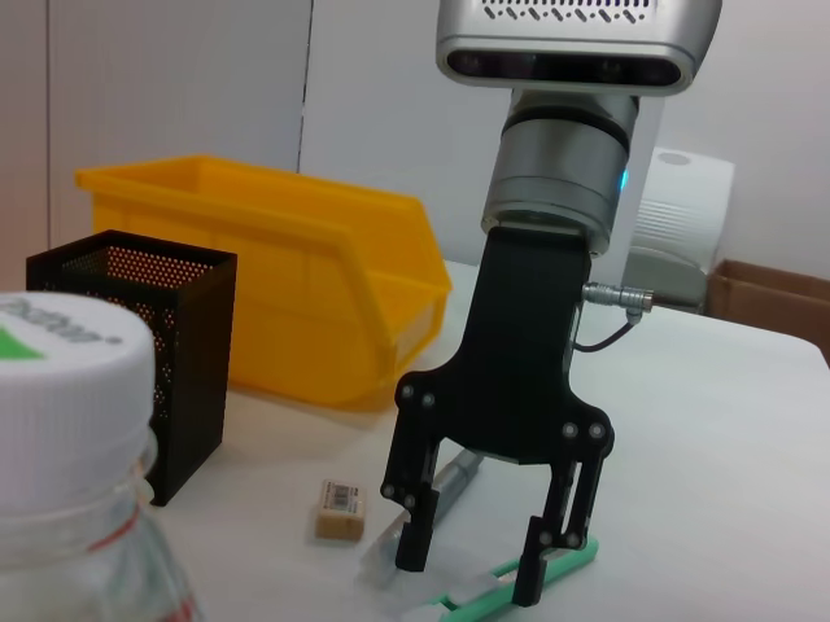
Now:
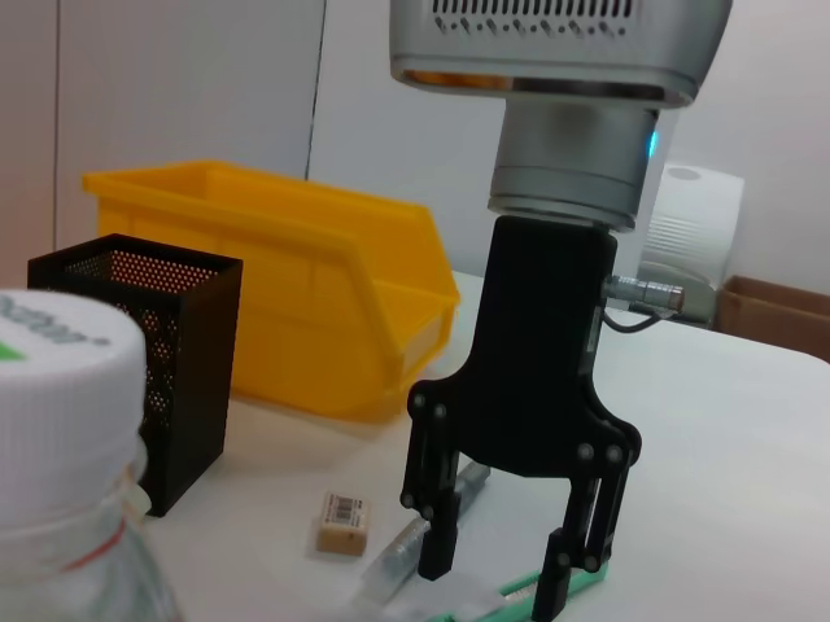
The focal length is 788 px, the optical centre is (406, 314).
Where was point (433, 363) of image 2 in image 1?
[426, 351]
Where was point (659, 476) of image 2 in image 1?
[649, 458]
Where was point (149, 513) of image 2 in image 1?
[152, 502]
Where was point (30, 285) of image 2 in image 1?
[30, 283]
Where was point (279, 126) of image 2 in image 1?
[270, 119]
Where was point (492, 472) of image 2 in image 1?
[484, 459]
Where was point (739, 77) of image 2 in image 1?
[728, 61]
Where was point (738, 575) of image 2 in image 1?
[725, 553]
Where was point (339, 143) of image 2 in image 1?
[329, 134]
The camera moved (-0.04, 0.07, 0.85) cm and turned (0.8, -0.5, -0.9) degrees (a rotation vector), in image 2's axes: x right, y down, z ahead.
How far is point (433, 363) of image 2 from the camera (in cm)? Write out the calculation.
Match in image 1: (426, 351)
Lens distortion: small
Without the rotation = (426, 351) rotated by (-0.8, 0.5, 0.9) degrees = (432, 362)
Shift in x = 432 - 433 = -1 px, too small to triangulate
Depth by eye ≈ 61.9 cm
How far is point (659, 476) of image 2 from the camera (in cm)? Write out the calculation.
Match in image 1: (649, 458)
Lens distortion: small
Without the rotation = (649, 458) rotated by (-0.8, 0.5, 0.9) degrees = (655, 474)
Shift in x = 655 - 659 = -4 px, too small to triangulate
Depth by eye ≈ 49.2 cm
